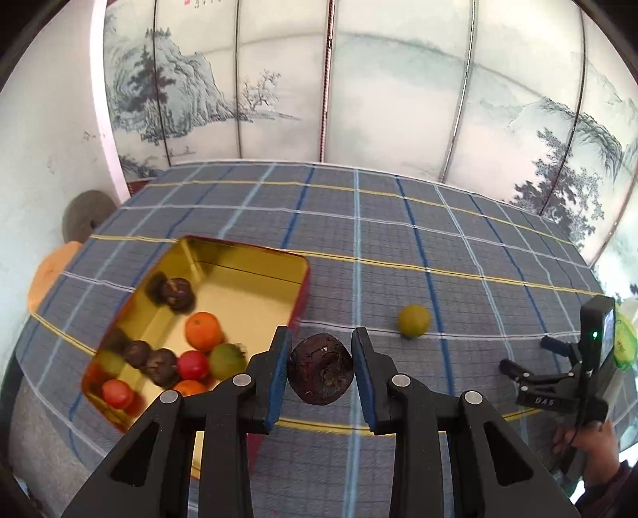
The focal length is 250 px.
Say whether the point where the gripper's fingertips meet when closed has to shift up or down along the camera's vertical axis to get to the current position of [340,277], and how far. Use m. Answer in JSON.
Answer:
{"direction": "up", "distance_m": 0.024}

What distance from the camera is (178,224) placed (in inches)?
15.00

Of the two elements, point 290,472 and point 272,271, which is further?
point 272,271

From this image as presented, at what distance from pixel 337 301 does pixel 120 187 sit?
6.204ft

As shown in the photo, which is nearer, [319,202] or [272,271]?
[272,271]

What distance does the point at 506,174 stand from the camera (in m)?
0.71

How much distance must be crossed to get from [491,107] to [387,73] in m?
0.41

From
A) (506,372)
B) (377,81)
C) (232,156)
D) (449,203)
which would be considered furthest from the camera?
(232,156)

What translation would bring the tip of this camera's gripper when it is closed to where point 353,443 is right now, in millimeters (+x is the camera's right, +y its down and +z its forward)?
(30, 117, 42)

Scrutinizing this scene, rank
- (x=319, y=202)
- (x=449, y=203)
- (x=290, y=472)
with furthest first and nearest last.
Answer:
(x=449, y=203)
(x=319, y=202)
(x=290, y=472)

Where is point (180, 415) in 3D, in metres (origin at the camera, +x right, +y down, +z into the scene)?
(-0.042, 0.044, 0.055)

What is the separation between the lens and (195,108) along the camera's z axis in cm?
93.7

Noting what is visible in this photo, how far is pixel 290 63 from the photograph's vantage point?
2.255ft

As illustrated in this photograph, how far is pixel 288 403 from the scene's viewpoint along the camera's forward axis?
198 millimetres

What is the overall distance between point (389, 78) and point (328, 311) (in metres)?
0.83

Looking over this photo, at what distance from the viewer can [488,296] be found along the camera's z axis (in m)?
0.30

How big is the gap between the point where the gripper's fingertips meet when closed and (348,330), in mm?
134

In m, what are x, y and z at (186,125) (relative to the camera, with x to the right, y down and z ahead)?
(-0.712, -0.771, 1.002)

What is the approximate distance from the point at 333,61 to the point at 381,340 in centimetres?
87.6

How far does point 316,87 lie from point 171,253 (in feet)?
2.66

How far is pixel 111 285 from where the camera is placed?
273mm

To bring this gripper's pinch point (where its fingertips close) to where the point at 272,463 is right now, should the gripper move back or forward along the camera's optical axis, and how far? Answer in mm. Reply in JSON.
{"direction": "forward", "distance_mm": 26}

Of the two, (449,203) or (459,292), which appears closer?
(459,292)

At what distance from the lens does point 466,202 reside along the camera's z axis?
1.681ft

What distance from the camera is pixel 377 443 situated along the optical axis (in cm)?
17.3

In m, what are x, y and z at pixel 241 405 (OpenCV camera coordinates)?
(-0.024, 0.042, 0.065)

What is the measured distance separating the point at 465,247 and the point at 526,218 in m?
0.39
